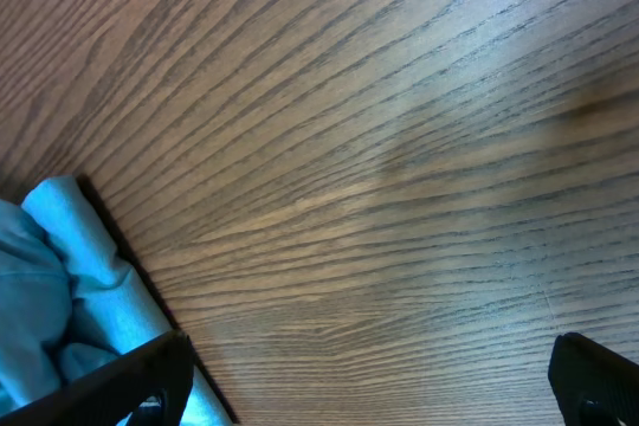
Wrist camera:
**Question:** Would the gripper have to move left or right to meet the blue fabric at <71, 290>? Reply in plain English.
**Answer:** Left, as far as I can tell.

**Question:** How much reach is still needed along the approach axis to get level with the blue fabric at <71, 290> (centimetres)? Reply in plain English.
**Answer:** About 12.9 cm along the axis.

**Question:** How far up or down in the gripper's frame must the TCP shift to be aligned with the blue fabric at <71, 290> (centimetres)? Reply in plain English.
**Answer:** Move 7.7 cm down.

